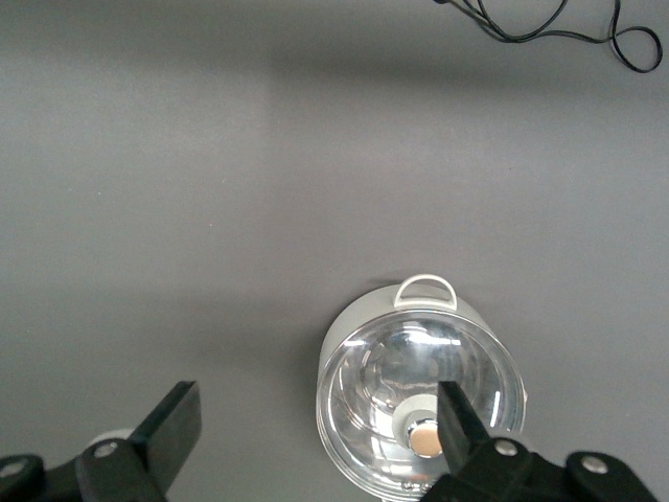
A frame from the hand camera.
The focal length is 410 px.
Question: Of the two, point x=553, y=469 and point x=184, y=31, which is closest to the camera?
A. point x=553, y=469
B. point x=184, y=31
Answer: A

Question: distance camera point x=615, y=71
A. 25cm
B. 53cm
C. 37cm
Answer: B

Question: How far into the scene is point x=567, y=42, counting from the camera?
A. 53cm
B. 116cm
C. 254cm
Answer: A

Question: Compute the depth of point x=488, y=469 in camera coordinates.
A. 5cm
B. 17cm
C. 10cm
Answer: C

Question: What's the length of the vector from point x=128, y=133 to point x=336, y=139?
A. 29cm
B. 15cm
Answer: A

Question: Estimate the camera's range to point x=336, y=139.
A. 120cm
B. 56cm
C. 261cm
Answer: B

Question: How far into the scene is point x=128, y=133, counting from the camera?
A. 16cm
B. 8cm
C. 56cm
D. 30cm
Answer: C

